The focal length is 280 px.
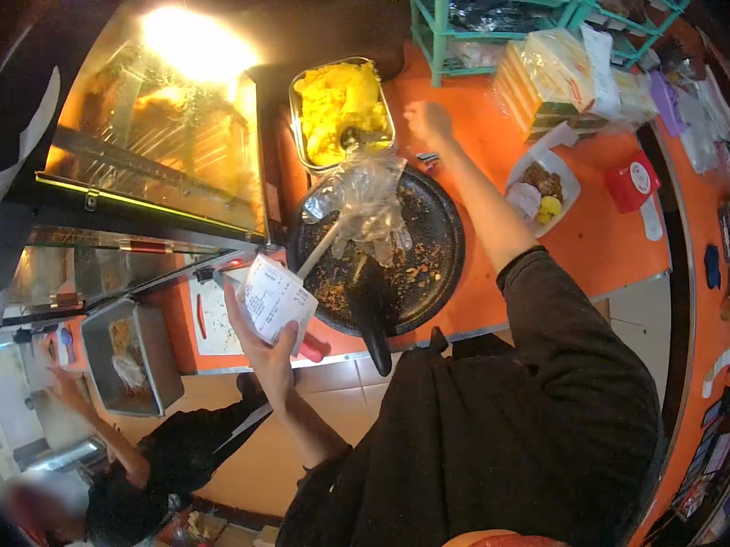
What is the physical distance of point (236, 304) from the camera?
30.4 cm

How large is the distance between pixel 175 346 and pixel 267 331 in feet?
1.875

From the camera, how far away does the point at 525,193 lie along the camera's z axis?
487mm

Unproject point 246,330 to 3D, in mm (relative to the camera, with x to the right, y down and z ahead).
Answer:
(-137, 65, 300)

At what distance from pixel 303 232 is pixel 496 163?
449 millimetres

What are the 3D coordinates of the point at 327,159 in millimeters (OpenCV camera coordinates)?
(-81, -242, 560)

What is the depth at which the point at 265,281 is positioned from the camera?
311 millimetres

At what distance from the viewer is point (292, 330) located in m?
0.318

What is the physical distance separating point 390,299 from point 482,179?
29.1 centimetres

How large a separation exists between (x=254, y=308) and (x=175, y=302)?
1.839ft

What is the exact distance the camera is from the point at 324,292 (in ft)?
1.842

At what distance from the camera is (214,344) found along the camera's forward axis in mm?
658

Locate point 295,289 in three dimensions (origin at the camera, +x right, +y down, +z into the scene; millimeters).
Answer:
(-83, 18, 329)

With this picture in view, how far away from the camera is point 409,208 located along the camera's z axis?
0.547 metres

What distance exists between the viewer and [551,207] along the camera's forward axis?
495 mm

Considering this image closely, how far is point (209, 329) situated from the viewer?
65.6 centimetres
